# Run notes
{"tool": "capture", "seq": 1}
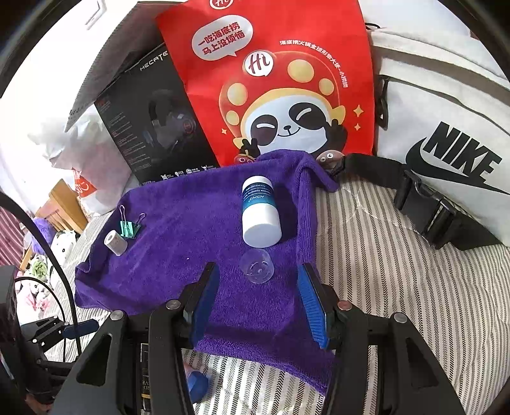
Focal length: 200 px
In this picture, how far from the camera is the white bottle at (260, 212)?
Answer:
Approximately 0.177 metres
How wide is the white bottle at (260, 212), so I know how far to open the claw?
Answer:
Approximately 0.034 metres
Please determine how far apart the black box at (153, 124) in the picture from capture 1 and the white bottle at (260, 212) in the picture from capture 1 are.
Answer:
Approximately 0.241 metres
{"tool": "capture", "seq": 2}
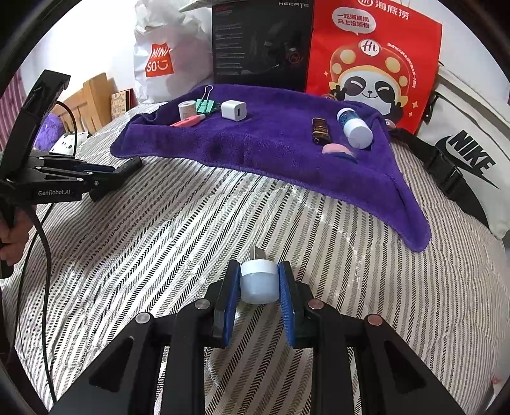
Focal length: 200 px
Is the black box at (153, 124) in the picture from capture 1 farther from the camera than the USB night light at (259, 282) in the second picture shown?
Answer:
Yes
